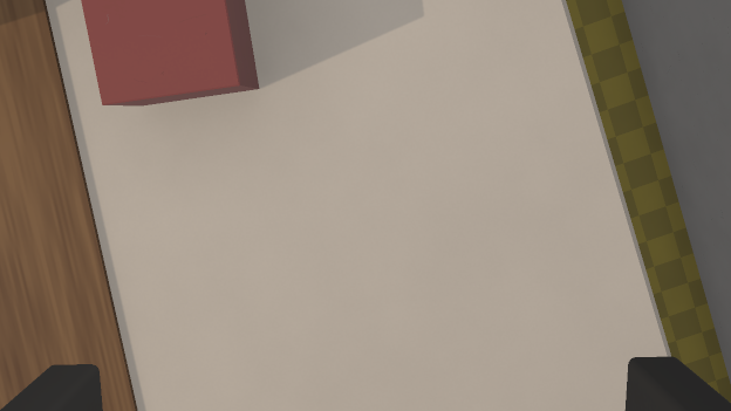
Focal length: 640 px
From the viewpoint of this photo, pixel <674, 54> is 27.7 in away.
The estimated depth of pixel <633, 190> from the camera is 32.2 in.
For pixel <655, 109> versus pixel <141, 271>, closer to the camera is pixel <141, 271>.
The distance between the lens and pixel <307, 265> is 8.3 in.
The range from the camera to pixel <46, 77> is 7.9 in.
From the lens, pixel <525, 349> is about 8.5 in away.
